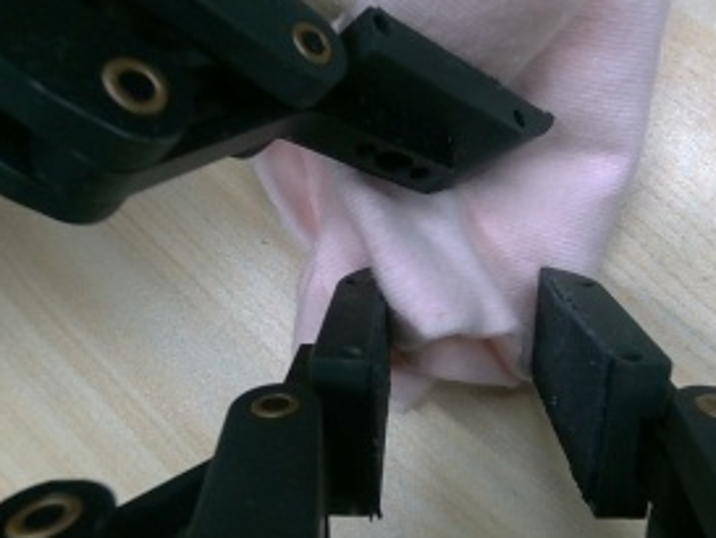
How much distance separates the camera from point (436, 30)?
0.075 metres

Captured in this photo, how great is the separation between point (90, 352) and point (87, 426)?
17 mm

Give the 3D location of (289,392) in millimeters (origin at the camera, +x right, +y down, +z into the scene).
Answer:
(-8, 15, 68)

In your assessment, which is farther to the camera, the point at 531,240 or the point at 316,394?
the point at 531,240

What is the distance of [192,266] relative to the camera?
13.4 cm

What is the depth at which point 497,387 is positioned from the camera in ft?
0.369

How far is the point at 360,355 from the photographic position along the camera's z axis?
2.76 inches

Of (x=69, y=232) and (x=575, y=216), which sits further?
(x=69, y=232)

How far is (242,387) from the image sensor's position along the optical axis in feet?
0.421

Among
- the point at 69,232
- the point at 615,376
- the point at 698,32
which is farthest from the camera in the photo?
the point at 69,232

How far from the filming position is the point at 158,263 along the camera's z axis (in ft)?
0.446

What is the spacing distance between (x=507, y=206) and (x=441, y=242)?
13 mm

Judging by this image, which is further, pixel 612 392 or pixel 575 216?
pixel 575 216

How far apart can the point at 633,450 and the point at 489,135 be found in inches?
1.76

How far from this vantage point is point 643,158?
10.9 cm

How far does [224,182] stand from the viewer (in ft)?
0.436

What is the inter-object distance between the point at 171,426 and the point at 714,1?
146 millimetres

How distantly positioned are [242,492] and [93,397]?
0.097m

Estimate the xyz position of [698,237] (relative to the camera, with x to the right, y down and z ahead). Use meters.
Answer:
(0.067, -0.006, 0.105)

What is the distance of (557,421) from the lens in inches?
3.20

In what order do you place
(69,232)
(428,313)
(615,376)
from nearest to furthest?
(615,376), (428,313), (69,232)

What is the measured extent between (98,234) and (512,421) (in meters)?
0.104

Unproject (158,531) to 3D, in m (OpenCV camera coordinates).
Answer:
(-0.021, 0.027, 0.061)
